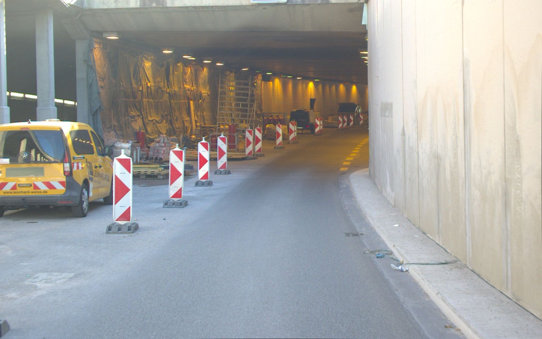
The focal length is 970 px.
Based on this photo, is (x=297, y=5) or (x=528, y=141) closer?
(x=528, y=141)

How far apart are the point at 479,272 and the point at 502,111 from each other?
2.15m

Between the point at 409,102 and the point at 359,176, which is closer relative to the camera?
the point at 409,102

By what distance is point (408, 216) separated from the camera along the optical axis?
17.0 meters

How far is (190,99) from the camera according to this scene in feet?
152

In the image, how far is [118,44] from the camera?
33.4 m

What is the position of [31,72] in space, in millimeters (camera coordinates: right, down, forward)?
(-9542, -3745, 38859)

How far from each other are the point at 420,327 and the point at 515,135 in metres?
1.86

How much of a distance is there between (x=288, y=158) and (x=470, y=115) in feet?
89.9

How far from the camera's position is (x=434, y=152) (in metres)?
13.6

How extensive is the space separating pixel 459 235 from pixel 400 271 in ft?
3.18

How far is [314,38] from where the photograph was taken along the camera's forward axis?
34380 millimetres

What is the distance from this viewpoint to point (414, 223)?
15911 millimetres

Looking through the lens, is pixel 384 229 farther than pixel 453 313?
Yes

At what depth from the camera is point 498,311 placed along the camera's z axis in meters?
8.17

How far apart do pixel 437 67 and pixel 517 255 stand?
16.3 feet

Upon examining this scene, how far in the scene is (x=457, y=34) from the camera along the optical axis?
11375 millimetres

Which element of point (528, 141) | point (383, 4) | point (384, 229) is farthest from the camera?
point (383, 4)

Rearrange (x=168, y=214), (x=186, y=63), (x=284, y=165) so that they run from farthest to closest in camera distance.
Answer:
(x=186, y=63)
(x=284, y=165)
(x=168, y=214)

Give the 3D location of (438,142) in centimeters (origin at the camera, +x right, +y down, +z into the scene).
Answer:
(231, -32, 1319)

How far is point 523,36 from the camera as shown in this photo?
26.5 ft

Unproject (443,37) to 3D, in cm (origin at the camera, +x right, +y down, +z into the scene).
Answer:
(225, -165, 1249)

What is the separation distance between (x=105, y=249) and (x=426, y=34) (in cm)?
561
